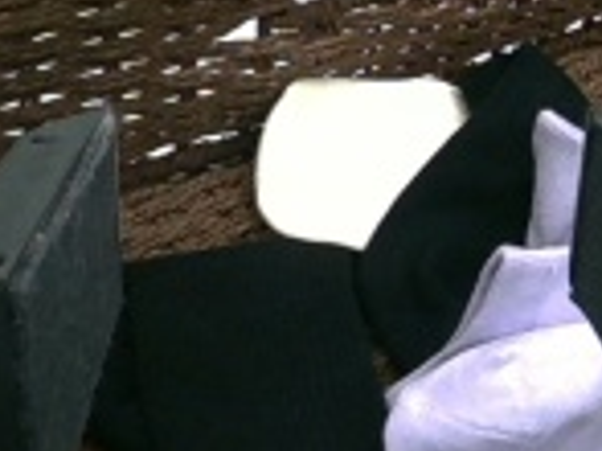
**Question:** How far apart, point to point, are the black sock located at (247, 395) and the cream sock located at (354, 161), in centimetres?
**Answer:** 9.9 cm.

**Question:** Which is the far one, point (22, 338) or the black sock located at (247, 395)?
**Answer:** The black sock located at (247, 395).

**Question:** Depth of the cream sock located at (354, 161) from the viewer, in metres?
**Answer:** 0.324 m.

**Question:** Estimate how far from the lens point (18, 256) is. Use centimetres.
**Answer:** 7.3 cm.

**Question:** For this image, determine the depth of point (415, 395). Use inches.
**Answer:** 9.8 in.

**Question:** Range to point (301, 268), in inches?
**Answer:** 11.8 in.

